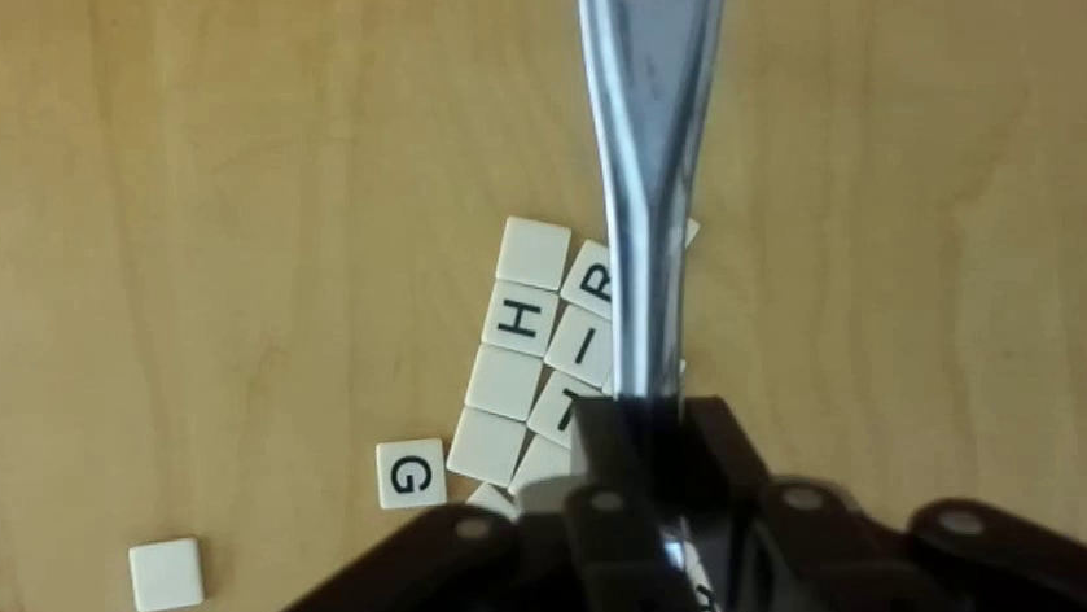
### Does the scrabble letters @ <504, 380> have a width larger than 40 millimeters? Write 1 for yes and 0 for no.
0

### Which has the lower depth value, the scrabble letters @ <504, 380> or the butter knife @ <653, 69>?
The closer one is the butter knife.

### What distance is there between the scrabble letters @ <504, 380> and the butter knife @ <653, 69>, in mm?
I get 137 millimeters.

